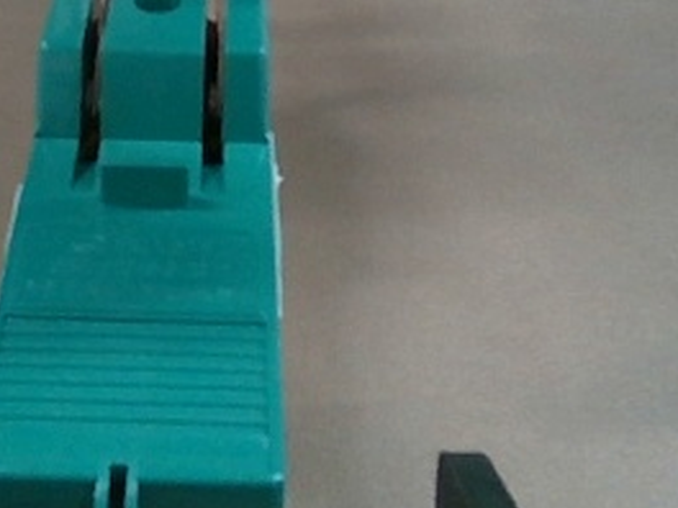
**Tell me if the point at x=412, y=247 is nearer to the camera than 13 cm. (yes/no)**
No

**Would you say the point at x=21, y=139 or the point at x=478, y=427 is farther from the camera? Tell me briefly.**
The point at x=21, y=139, it's more distant.

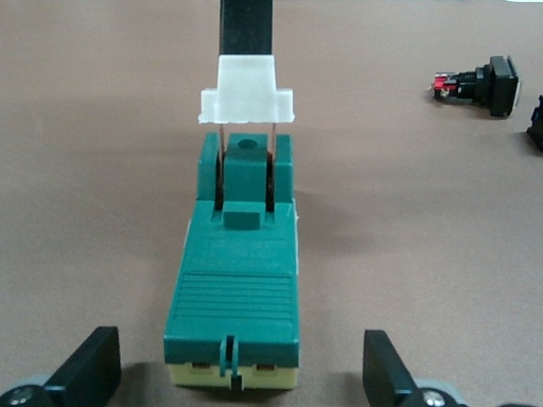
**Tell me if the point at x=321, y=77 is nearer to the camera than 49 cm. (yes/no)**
Yes

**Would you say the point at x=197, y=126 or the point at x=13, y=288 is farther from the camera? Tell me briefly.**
The point at x=197, y=126, it's more distant.

